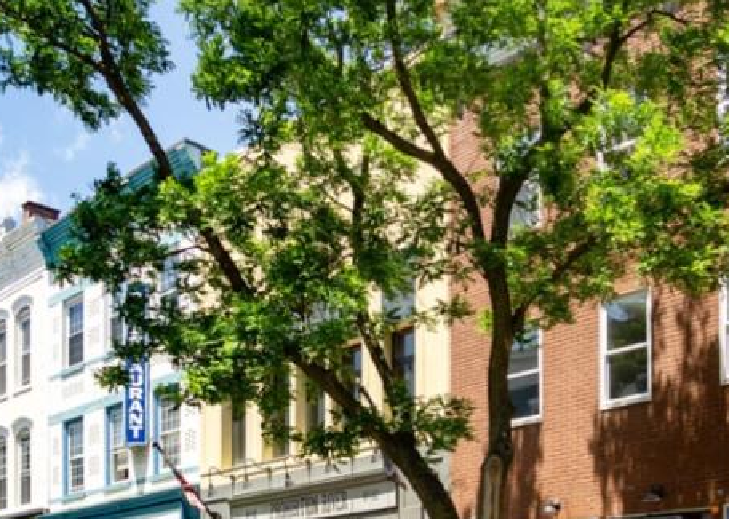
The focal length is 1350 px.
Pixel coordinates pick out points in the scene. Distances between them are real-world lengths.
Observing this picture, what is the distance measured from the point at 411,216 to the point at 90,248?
13.0 feet

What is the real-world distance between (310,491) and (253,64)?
12.2m

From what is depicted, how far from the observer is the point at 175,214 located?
15425 mm

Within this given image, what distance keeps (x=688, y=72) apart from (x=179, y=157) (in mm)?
16656

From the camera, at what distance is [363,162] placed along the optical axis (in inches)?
653

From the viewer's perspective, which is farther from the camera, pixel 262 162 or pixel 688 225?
pixel 262 162

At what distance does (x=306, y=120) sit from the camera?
50.8 feet

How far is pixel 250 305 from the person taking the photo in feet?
47.6

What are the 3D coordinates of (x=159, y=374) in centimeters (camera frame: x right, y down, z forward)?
(-481, 270, 3168)

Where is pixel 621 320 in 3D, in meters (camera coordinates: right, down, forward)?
(3.83, 0.91, 20.16)

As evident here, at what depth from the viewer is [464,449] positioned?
22.3m

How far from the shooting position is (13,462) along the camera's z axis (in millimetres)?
38550

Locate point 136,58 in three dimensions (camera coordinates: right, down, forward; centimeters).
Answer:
(-283, -250, 1697)

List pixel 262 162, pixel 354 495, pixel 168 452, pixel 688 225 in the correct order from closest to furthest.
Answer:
pixel 688 225 < pixel 262 162 < pixel 354 495 < pixel 168 452

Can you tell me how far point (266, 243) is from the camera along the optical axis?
55.0 ft

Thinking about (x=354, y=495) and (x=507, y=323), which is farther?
(x=354, y=495)

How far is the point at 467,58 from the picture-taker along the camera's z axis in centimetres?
1488

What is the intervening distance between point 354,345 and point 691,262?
1266 centimetres

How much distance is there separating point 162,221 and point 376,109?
9.29 feet

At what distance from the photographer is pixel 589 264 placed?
48.6 feet

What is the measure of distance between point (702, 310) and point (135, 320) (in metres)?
8.01

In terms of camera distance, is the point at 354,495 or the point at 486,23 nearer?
the point at 486,23

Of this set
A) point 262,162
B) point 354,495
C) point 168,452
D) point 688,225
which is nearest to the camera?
point 688,225
